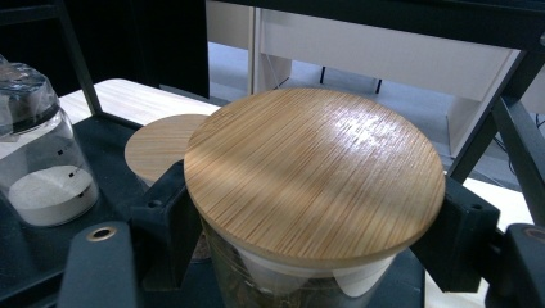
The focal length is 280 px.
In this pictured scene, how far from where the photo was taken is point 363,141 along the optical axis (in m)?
0.067

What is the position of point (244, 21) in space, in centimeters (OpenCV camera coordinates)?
(-15.0, -73.7, 153.9)

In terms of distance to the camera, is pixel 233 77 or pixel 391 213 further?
pixel 233 77

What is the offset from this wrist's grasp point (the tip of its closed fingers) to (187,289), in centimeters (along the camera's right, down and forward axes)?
(-6.6, 8.4, 7.4)

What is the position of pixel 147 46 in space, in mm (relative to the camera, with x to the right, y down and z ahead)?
(-551, -475, 1227)

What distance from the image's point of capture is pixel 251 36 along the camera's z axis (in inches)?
60.52

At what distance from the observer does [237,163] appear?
0.202 ft

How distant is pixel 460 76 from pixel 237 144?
59.06 inches

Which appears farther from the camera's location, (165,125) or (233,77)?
(233,77)

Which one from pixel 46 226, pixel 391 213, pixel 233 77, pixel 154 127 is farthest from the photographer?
pixel 233 77

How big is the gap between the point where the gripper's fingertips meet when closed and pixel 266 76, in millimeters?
1759

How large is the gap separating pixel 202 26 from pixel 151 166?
3.893ft

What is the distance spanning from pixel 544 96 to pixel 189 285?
1558 mm

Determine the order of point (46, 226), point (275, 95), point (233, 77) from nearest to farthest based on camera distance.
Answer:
point (275, 95) < point (46, 226) < point (233, 77)

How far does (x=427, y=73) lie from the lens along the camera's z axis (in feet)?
4.269

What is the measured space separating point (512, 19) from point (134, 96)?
1.443 feet

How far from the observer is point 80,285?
45mm

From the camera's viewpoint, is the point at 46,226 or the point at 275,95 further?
the point at 46,226

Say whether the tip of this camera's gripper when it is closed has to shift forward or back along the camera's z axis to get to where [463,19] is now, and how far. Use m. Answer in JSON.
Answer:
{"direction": "forward", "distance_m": 0.030}

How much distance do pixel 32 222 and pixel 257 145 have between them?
23.7cm

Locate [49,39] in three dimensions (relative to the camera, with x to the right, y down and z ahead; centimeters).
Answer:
(-63.1, -32.7, 78.7)

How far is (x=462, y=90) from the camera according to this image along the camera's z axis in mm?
1279

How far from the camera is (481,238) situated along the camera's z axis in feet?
0.206

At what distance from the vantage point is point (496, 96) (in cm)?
16.2

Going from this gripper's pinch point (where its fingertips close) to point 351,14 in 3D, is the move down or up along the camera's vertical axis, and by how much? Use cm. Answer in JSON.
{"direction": "up", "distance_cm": 8.9}

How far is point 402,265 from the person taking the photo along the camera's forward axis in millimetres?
210
